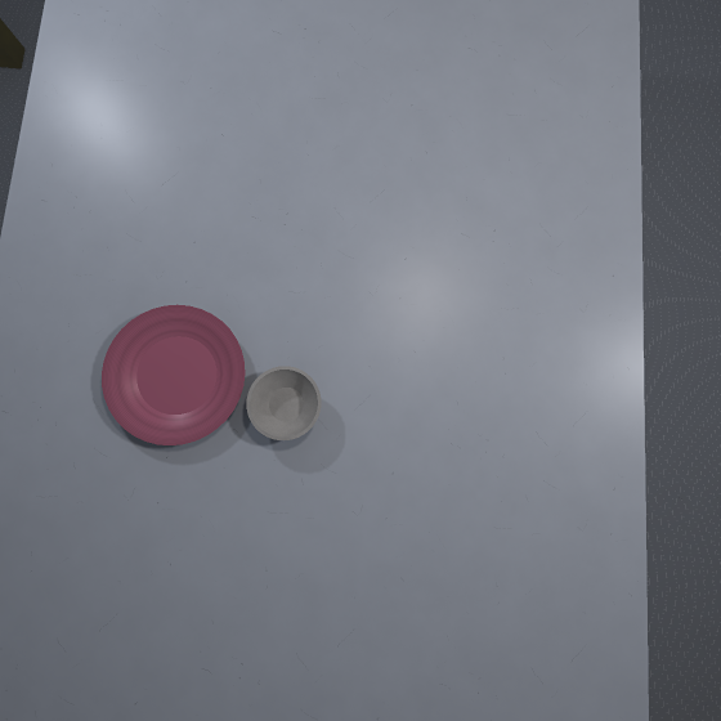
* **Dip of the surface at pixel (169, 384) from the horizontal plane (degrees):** 0
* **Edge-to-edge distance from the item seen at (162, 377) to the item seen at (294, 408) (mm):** 16
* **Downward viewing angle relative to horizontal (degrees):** 81
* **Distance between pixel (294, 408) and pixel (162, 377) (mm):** 186
